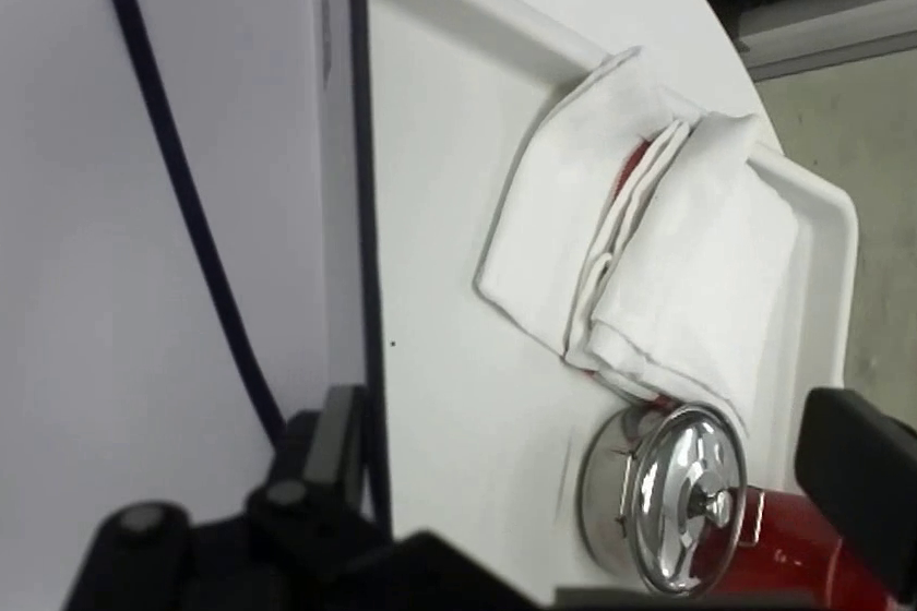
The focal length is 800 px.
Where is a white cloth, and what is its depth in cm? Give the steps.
Pixel: (614, 111)
Edges: (512, 319), (639, 50)
Span in the image = √((639 − 512)² + (319 − 50)²) = 297 px
Physical span ≈ 13.3 cm
Distance from the camera = focal length × physical span / span in the image = 800 × 13.3 / 297 = 35.8 cm
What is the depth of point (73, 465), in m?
0.237
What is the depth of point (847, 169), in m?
2.172
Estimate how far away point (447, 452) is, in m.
0.344
